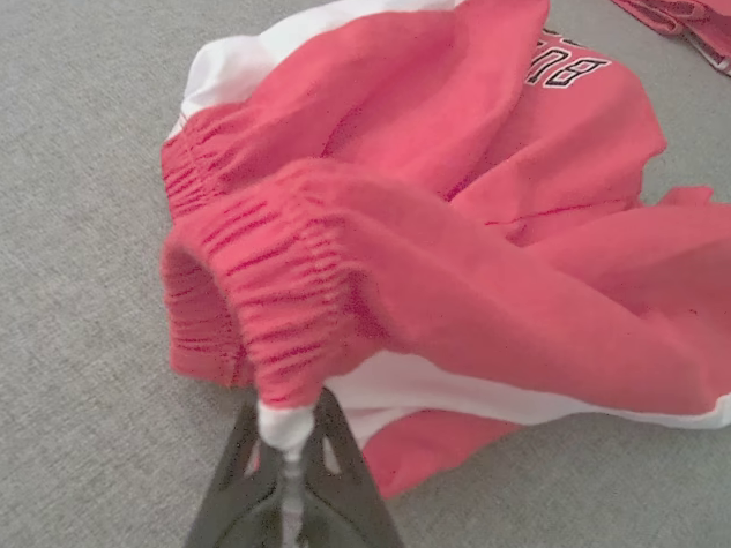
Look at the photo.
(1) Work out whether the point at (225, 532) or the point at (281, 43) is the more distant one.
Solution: point at (281, 43)
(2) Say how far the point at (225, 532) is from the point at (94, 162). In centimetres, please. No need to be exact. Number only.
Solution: 17
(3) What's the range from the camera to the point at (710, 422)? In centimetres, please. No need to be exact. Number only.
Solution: 22
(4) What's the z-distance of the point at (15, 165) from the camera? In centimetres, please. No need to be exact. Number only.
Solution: 19
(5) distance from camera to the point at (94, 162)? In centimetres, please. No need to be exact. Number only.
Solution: 20
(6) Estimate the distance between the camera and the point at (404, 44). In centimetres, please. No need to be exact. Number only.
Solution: 20
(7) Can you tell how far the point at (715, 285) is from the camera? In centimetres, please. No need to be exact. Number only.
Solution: 21
